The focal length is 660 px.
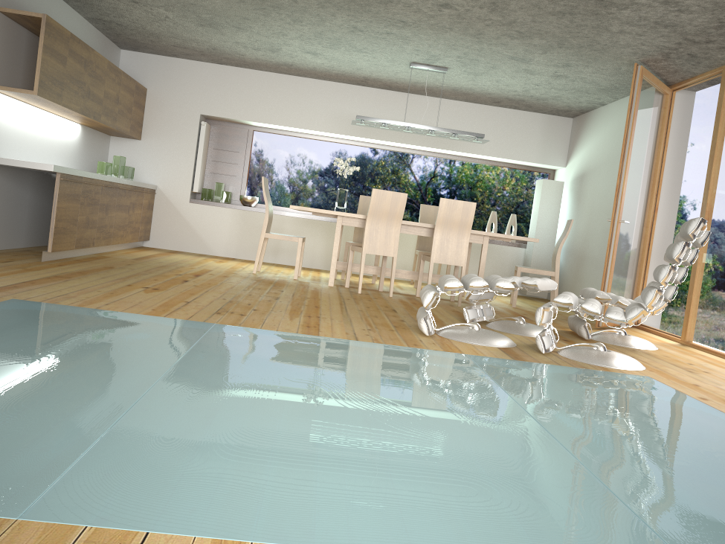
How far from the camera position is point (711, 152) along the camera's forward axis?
5.68 m

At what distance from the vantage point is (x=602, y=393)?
3.24 m

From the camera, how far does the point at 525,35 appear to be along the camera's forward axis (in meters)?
5.56

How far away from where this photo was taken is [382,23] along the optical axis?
578cm

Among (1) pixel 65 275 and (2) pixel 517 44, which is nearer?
(1) pixel 65 275

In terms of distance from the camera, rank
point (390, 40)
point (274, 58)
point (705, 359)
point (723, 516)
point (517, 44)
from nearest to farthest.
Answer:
point (723, 516)
point (705, 359)
point (517, 44)
point (390, 40)
point (274, 58)

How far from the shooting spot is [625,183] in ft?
19.5

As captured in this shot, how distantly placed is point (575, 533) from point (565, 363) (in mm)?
2482

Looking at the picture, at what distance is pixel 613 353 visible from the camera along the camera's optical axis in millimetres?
4195

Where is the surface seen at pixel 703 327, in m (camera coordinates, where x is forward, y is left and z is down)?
(5.54, -2.87, 0.47)

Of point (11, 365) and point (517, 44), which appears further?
point (517, 44)

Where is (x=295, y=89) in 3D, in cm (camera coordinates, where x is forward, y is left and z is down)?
(849, 87, -236)

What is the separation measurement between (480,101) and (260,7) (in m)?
3.63

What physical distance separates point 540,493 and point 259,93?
748cm

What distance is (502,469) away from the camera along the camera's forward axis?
1960 mm

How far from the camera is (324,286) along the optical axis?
6535mm

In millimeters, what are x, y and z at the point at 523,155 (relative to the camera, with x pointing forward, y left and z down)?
(8739, -2146, -1560)

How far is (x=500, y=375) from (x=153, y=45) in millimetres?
6390

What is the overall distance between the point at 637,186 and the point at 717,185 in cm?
78

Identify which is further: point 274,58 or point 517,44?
point 274,58

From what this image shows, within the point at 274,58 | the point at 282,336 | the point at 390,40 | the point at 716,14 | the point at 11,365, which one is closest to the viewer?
the point at 11,365

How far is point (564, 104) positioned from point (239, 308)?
17.7 ft

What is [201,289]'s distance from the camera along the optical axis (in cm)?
507
